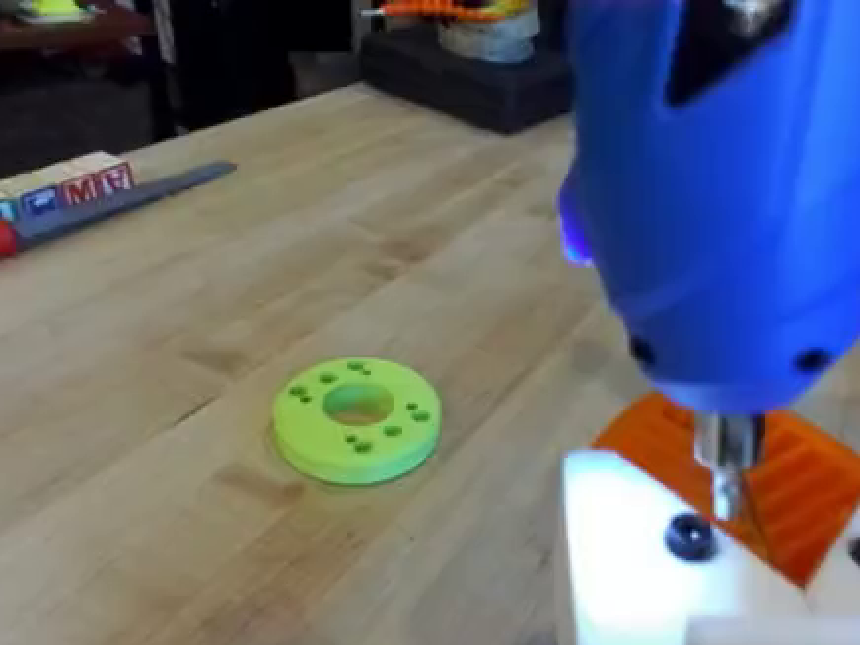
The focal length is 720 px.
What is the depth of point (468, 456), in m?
0.397
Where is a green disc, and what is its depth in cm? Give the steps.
Location: (359, 405)
Opposite edges: (273, 421), (438, 421)
Size in the image = 438 - 273 = 165 px
True size ~ 8.6 cm
Distance from the camera = focal length * true size / size in the image = 720 * 8.6 / 165 = 37.5 cm
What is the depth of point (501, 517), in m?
0.365
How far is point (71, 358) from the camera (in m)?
0.419
